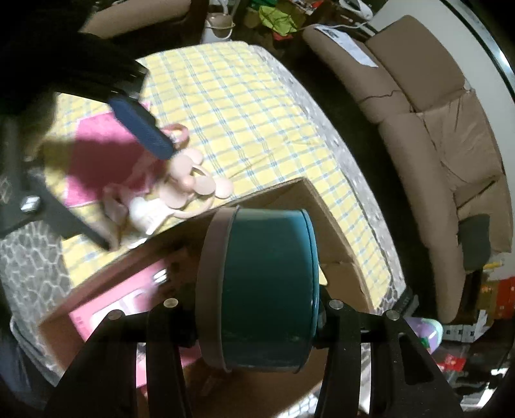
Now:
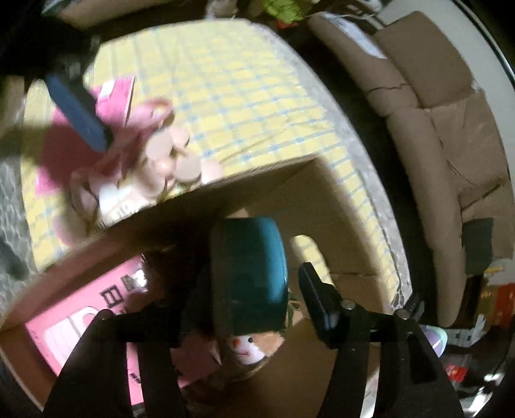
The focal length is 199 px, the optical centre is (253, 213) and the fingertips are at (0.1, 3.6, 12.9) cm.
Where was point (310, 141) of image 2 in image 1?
[304, 156]
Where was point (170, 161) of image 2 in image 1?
[190, 178]
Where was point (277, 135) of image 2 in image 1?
[276, 152]
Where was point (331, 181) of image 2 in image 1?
[317, 195]
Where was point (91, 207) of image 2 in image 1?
[123, 215]
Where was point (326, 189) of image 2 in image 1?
[312, 202]
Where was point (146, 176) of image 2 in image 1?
[171, 191]
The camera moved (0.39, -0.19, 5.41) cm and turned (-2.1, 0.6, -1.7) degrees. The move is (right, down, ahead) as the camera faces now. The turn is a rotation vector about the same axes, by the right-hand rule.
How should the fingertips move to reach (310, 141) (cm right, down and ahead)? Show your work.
Match in image 1: (304, 156)
Lens distortion: small
Without the rotation = (304, 156) rotated by (2.1, -0.6, 1.7) degrees = (304, 150)
Shift in y = 150 - 141 = 9 px, too small to triangulate
Depth by eye: about 28.3 cm
Right of the camera: about 8.9 cm
Down from the camera: about -11.1 cm
From the fingertips = (right, down, depth) - fingertips = (8.9, -11.1, 28.3) - (0.1, 3.6, 12.9) = (8.8, -14.7, 15.4) cm
Is that point where the fingertips would close? no
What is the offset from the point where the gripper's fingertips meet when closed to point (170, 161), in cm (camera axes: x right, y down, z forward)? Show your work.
Match in image 1: (190, 178)
Lens distortion: too large to triangulate
Depth by eye: about 17.4 cm
Right of the camera: about -7.9 cm
Down from the camera: about -5.0 cm
From the fingertips = (right, down, depth) - fingertips = (-7.9, -5.0, 17.4) - (0.1, 3.6, 12.9) = (-8.0, -8.6, 4.5) cm
Is that point where the fingertips would close? no
